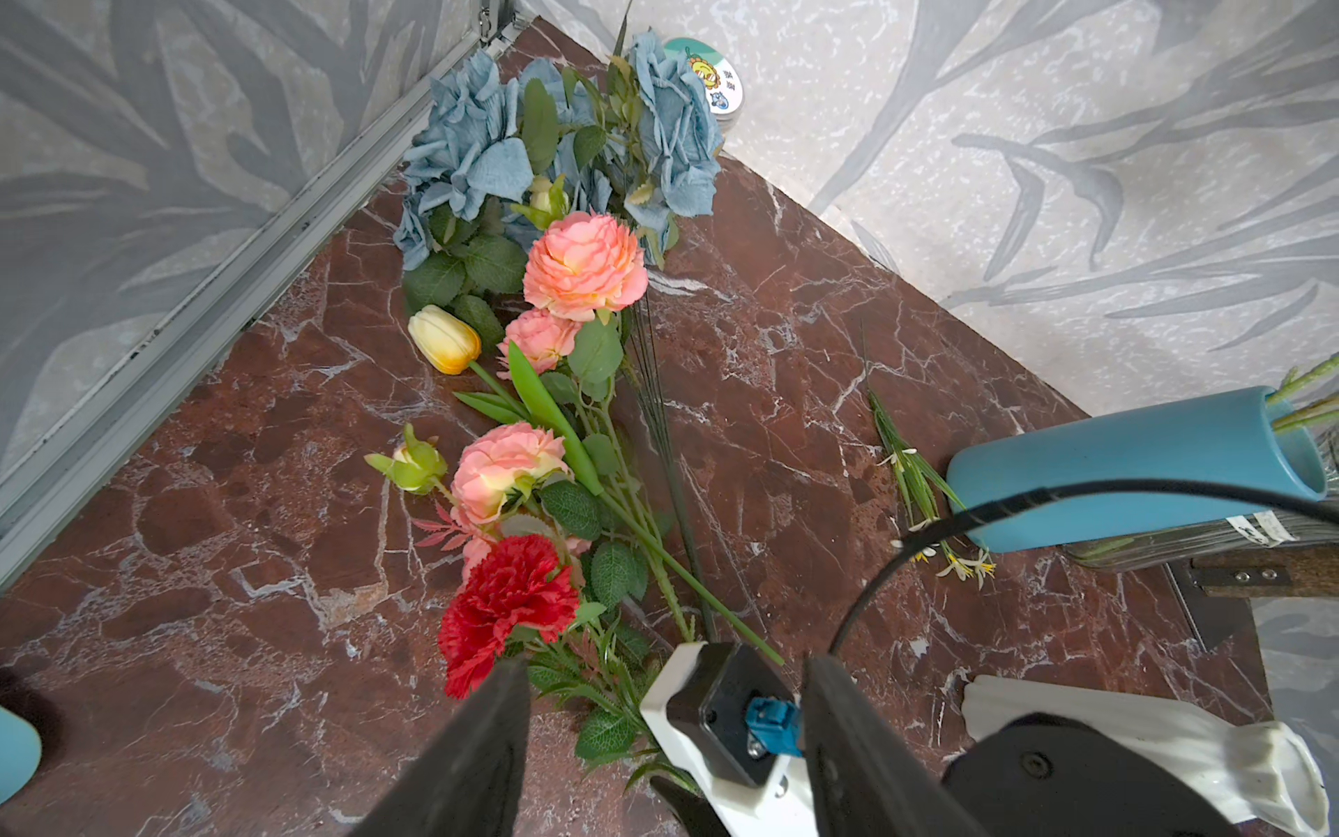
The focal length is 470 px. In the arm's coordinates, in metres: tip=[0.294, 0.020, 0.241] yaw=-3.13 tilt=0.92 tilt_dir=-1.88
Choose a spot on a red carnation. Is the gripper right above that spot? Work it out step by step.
Red carnation: at (508, 600)
Spot straight below the gripper: (545, 646)
Offset right in the picture ≈ -0.020 m
Offset up in the picture ≈ 0.019 m
Picture right, in the arm's axes = (cos(yaw), sin(yaw)) = (cos(-3.13), sin(-3.13)) = (-1.000, -0.012)
Picture up, in the arm's axes = (-sin(yaw), cos(yaw)) = (0.012, -1.000)
Move = offset right × picture right + offset up × picture up = -0.020 × (-1.000, -0.012) + 0.019 × (0.012, -1.000) = (0.020, -0.019) m
Target = tip + move = (0.294, 0.020) + (0.020, -0.019) = (0.314, 0.001) m
Length of the move = √(0.020² + (-0.019)²) = 0.028 m
Lined up (within 0.02 m)? 0.028 ≥ 0.02, so no
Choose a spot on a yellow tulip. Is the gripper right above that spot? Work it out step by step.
Yellow tulip: at (443, 339)
Spot straight below the gripper: (545, 646)
Offset right in the picture ≈ -0.072 m
Offset up in the picture ≈ 0.166 m
Picture right, in the arm's axes = (cos(yaw), sin(yaw)) = (cos(-3.13), sin(-3.13)) = (-1.000, -0.012)
Picture up, in the arm's axes = (-sin(yaw), cos(yaw)) = (0.012, -1.000)
Move = offset right × picture right + offset up × picture up = -0.072 × (-1.000, -0.012) + 0.166 × (0.012, -1.000) = (0.074, -0.165) m
Target = tip + move = (0.294, 0.020) + (0.074, -0.165) = (0.368, -0.145) m
Length of the move = √(0.074² + (-0.165)²) = 0.181 m
Lined up (within 0.02 m)? 0.181 ≥ 0.02, so no
